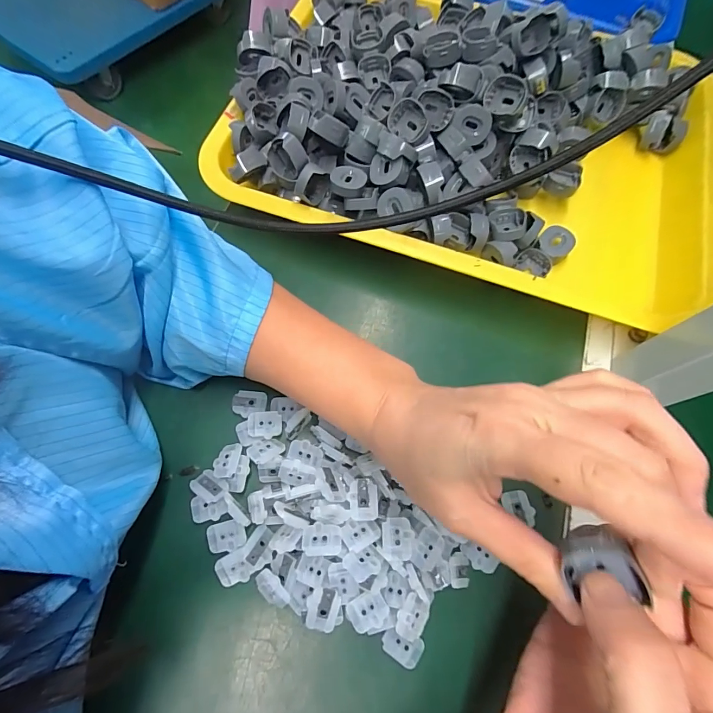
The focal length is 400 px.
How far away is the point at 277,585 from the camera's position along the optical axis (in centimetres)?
21.5

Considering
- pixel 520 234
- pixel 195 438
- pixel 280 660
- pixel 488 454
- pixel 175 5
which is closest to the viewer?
pixel 488 454

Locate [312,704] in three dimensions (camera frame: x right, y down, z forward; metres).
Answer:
(-0.024, 0.182, 0.209)

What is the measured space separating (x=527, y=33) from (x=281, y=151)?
218 millimetres

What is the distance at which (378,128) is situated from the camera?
284 mm

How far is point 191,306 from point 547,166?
187 mm

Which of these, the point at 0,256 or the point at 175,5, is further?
the point at 175,5

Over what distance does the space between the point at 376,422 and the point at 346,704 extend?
0.493 feet

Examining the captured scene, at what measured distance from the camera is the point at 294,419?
0.25m

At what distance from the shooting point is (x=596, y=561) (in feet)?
0.49

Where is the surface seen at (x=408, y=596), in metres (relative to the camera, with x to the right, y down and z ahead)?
(0.028, 0.131, 0.221)

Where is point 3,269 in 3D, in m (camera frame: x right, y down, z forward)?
(-0.148, -0.036, 0.159)

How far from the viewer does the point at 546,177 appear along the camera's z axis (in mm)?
317

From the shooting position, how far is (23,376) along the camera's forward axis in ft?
0.55

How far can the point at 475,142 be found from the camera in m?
0.30

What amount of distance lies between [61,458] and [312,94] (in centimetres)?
28.5

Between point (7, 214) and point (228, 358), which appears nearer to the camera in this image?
point (7, 214)

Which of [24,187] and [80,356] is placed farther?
[80,356]

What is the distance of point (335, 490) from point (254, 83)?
12.07 inches

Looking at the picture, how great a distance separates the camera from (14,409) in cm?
16.6

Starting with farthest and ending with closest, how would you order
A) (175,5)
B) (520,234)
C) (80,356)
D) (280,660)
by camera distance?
(175,5) > (520,234) > (280,660) > (80,356)

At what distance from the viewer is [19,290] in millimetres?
168
